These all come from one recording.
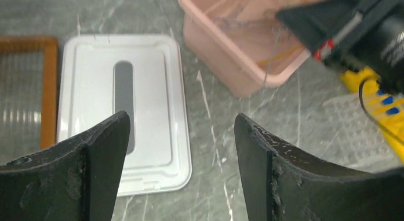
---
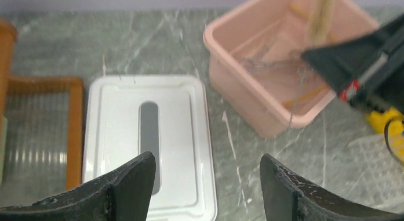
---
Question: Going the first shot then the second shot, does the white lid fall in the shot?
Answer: yes

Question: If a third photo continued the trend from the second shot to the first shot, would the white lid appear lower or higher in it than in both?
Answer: higher

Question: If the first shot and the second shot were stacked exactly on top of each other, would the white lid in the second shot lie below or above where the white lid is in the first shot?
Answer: below

